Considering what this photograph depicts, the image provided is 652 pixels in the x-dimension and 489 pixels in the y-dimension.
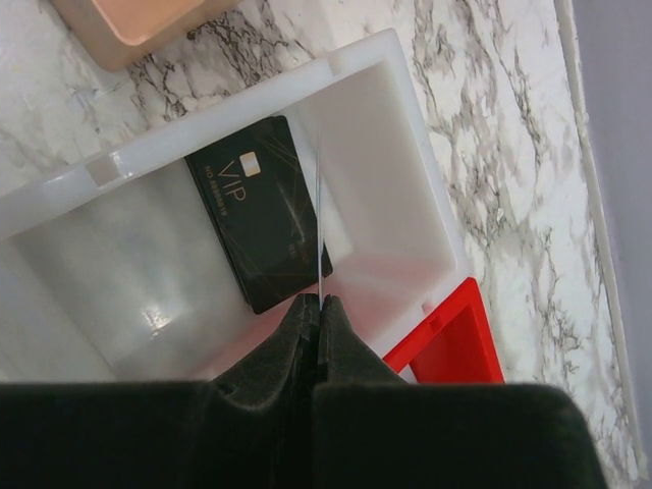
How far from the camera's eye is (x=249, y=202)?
0.225 metres

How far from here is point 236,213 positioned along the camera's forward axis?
222mm

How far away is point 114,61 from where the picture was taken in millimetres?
176

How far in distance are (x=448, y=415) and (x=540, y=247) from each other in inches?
16.22

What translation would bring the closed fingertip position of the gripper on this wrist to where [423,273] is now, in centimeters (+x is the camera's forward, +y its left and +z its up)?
(6.7, -4.9, 0.5)

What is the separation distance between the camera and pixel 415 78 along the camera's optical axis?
0.291 m

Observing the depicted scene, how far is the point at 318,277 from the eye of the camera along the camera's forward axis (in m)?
0.250

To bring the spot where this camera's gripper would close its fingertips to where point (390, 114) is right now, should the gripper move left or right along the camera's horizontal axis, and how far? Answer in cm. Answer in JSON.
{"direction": "right", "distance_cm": 2.9}

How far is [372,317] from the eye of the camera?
204 millimetres

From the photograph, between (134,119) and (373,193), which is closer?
(134,119)

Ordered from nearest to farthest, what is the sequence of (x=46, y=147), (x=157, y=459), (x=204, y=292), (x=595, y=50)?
1. (x=157, y=459)
2. (x=46, y=147)
3. (x=204, y=292)
4. (x=595, y=50)

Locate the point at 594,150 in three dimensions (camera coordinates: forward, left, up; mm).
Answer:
(441, -274, 96)

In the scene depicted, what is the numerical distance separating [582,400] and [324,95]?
0.457 meters

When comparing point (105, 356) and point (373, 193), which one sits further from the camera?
point (373, 193)

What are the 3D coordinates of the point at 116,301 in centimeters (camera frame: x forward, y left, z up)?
(19.9, 9.3, -2.5)

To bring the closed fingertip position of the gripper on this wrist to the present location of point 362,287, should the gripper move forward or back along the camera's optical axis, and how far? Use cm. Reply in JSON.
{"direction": "forward", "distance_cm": 8.5}

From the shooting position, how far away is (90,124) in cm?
18.8

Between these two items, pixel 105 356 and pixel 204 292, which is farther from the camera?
pixel 204 292

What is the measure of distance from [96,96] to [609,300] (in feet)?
1.758

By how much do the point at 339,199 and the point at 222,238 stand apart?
0.239ft

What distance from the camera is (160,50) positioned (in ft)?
0.660

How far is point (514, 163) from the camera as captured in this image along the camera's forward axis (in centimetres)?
36.4

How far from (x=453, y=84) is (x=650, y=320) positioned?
40.2 centimetres

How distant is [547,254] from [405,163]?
0.274 meters

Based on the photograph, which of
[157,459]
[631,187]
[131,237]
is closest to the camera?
[157,459]

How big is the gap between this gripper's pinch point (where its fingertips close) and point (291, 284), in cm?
9.5

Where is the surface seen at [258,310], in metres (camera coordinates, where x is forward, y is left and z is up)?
(0.234, 0.035, -0.035)
